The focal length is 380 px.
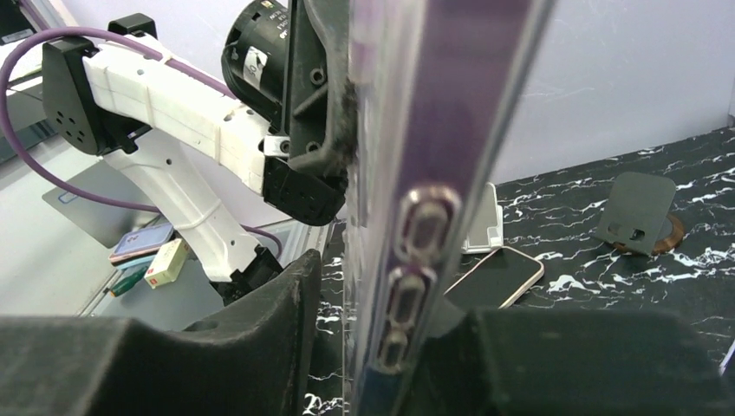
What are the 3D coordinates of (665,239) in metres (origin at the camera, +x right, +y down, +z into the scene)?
(0.376, 0.035, 0.471)

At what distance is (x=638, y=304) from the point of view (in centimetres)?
42.5

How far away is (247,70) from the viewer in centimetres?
24.1

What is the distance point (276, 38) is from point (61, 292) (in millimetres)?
2467

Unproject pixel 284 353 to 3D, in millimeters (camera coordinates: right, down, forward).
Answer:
(-18, 30, 80)

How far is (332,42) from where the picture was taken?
0.363 feet

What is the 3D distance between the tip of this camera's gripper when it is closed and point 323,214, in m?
0.150

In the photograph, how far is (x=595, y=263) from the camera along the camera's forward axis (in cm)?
48.7

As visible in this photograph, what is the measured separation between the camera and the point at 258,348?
0.199ft

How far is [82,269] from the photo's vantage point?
2130 mm

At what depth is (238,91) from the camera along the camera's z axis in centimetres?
26.2

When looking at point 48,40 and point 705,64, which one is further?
point 705,64

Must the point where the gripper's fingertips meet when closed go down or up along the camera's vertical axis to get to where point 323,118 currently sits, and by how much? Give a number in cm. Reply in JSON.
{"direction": "up", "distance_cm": 5.6}

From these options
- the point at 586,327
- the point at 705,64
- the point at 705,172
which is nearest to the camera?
the point at 586,327

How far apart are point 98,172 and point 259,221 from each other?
38.2 centimetres

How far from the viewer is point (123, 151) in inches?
14.87

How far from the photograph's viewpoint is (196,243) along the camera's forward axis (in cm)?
45.3

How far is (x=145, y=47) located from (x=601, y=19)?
2.071 feet

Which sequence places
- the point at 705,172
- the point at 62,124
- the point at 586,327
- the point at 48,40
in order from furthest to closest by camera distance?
the point at 705,172 > the point at 62,124 > the point at 48,40 > the point at 586,327

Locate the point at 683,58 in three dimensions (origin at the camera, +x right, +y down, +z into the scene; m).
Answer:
(0.513, -0.250, 0.605)

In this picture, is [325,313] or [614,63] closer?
[325,313]

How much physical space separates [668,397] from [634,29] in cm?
74.3

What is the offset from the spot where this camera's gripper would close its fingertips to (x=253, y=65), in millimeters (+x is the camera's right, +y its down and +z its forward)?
(-65, -110, 87)

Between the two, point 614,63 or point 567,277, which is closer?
point 567,277

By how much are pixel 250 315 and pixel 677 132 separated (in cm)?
85.4

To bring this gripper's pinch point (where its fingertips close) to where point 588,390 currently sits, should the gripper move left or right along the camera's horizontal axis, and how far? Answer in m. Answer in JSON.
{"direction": "right", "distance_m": 0.026}
